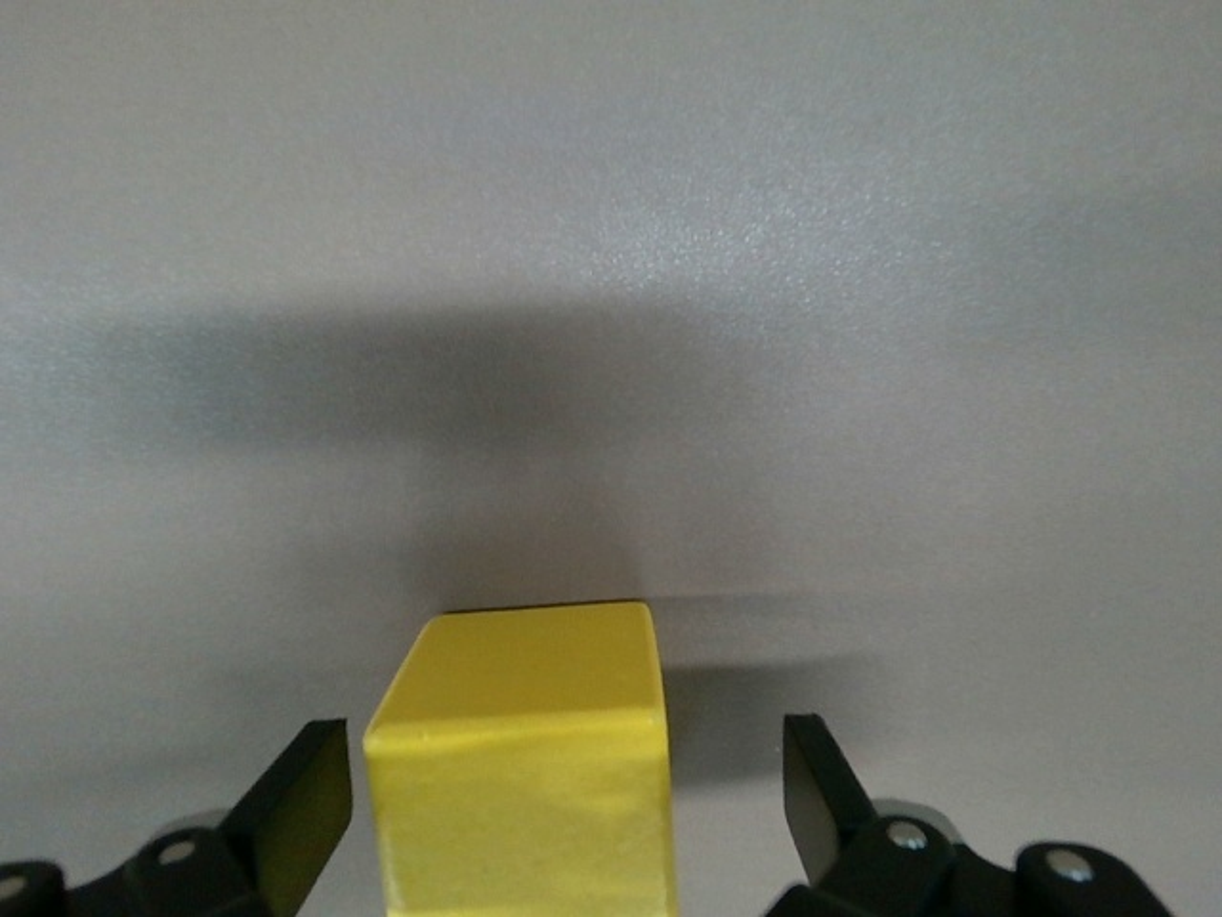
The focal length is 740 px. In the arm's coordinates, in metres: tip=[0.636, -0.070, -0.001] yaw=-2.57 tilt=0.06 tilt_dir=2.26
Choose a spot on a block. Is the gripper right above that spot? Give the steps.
Block: pixel (518, 767)
Where the gripper would land: (567, 730)
Error right in the image ≈ -0.005 m
Error up in the image ≈ 0.019 m, after correcting for the viewing angle (in raw pixels, the point is below the landing spot)
Image right, in the arm's axes = (cos(yaw), sin(yaw)) = (cos(-2.57), sin(-2.57)) = (-0.841, -0.541)
Image up, in the arm's axes = (-sin(yaw), cos(yaw)) = (0.541, -0.841)
Move = error right × image right + error up × image up = -0.005 × (-0.841, -0.541) + 0.019 × (0.541, -0.841) = (0.014, -0.013) m
Target = tip + move = (0.636, -0.070) + (0.014, -0.013) = (0.650, -0.083) m
Length of the move = √(0.014² + (-0.013)²) = 0.019 m
Lined up (within 0.02 m)? 0.019 < 0.02, so yes
